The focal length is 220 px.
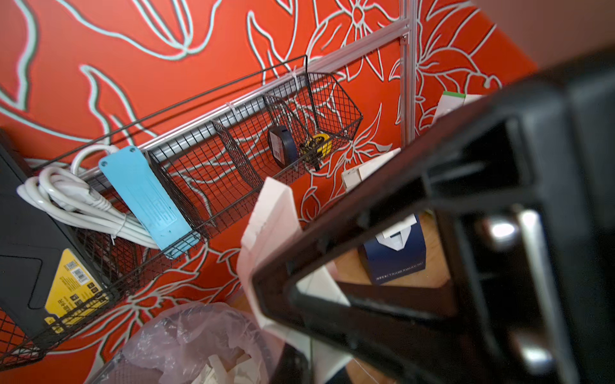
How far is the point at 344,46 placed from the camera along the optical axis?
0.527 metres

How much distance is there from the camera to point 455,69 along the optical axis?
1.962 ft

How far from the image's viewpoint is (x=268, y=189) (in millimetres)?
81

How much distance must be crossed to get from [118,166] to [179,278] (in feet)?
0.974

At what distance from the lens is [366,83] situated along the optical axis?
0.623 m

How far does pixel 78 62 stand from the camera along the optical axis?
29.0cm

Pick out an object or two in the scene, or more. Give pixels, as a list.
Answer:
- white strip (273, 212)

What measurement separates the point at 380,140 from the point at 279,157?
1.473 feet

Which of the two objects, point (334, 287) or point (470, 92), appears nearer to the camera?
point (334, 287)

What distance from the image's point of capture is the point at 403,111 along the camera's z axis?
763mm

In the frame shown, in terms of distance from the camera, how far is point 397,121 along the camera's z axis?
0.770m

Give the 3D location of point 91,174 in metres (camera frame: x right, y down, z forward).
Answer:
(-0.319, -0.016, 0.312)

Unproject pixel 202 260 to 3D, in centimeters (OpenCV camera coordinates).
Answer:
(-25.7, 16.6, 50.7)

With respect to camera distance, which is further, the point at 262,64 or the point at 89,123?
the point at 262,64

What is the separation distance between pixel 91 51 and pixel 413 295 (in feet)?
1.479

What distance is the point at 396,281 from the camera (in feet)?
1.569

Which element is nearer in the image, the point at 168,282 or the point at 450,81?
the point at 168,282

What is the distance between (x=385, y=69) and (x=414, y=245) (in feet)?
1.607
